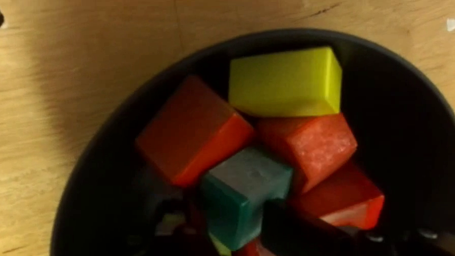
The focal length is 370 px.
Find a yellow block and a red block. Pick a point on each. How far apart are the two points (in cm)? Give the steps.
Yellow block: pixel (285, 84), depth ≈ 13.3 cm
Red block: pixel (196, 132), depth ≈ 14.6 cm
Gap across the image ≈ 3.5 cm
Depth gap = 14.6 − 13.3 = 1.3 cm
Straight-line distance = √(gap across the image² + depth gap²) = √(3.5² + 1.3²) = 3.7 cm
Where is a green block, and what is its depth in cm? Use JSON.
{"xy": [244, 177], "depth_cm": 14.7}
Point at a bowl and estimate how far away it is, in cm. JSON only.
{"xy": [420, 141], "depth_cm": 15.2}
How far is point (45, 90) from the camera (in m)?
0.174
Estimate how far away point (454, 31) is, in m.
0.196
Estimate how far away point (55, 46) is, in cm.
16.9
